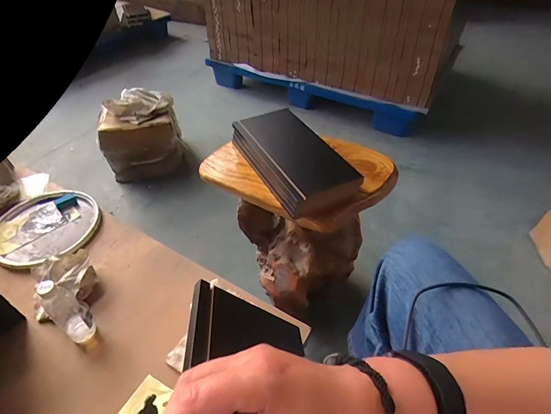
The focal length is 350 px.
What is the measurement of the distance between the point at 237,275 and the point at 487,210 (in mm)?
1014

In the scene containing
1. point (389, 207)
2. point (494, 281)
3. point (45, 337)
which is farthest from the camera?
point (389, 207)

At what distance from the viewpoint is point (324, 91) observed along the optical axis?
5.829 ft

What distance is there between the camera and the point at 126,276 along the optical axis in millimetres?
933

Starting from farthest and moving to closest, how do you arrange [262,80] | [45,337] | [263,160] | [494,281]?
[262,80] → [494,281] → [45,337] → [263,160]

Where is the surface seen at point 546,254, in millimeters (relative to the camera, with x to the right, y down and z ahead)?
(827, 144, 1065)

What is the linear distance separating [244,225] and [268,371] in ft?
2.47

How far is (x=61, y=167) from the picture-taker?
5.109ft

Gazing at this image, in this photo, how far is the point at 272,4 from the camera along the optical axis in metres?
1.69

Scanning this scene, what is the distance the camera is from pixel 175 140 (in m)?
1.41

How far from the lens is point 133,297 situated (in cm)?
88.6

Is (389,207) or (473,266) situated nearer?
(473,266)

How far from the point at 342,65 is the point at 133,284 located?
143.1cm

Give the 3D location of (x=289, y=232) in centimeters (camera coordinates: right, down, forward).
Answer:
(3.7, 6.4, 89.0)

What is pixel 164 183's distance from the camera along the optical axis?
1390 millimetres

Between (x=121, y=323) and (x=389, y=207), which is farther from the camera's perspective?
(x=389, y=207)

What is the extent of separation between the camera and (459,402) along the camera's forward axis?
0.23 metres

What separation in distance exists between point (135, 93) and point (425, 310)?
132.3 centimetres

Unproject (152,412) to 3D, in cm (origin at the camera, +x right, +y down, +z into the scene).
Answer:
(-24.4, 40.8, 69.2)

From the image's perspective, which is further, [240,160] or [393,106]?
[393,106]

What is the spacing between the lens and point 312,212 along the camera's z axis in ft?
2.14

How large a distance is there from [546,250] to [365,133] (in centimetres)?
105.1

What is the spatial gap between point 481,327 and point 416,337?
3.22 inches
